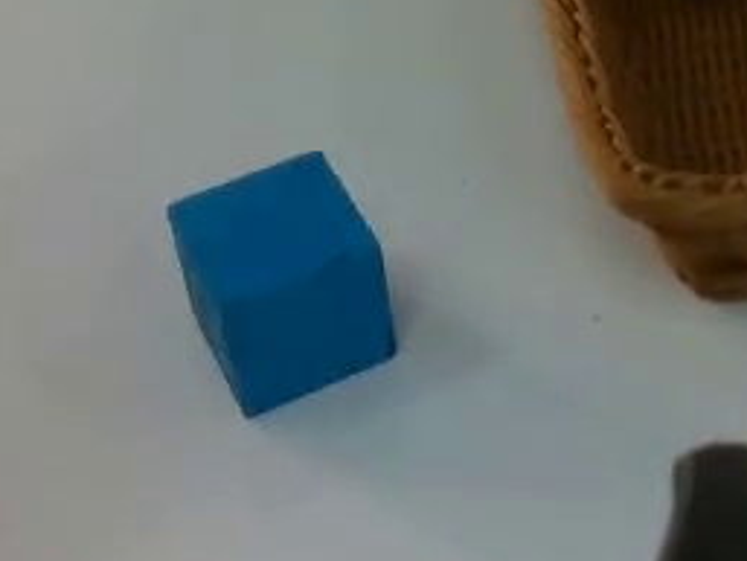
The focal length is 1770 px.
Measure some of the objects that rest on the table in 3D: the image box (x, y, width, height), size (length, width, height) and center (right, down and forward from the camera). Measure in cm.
- blue cube: [169, 154, 226, 262]; [5.3, 4.8, 4.9]; [-2.7, 0.3, 54.2] cm

